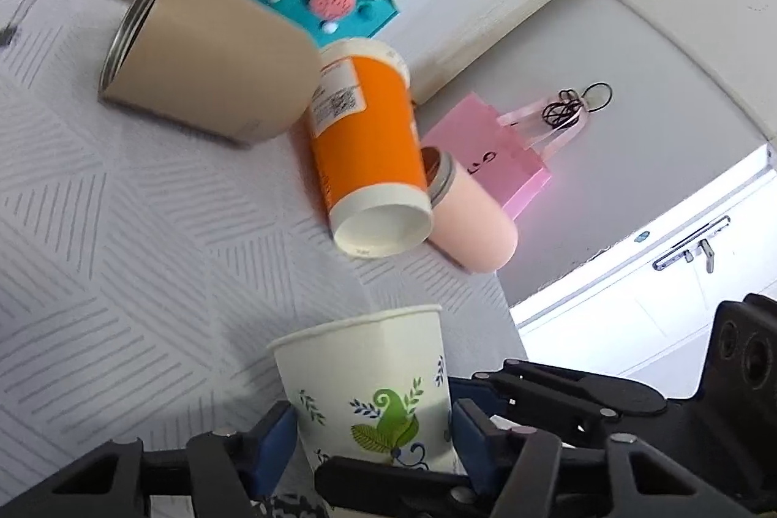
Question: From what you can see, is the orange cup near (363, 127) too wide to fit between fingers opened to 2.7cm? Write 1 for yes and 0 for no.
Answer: 1

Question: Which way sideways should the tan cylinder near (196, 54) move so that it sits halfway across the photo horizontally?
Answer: right

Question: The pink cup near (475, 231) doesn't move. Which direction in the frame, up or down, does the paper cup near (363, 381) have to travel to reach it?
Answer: up

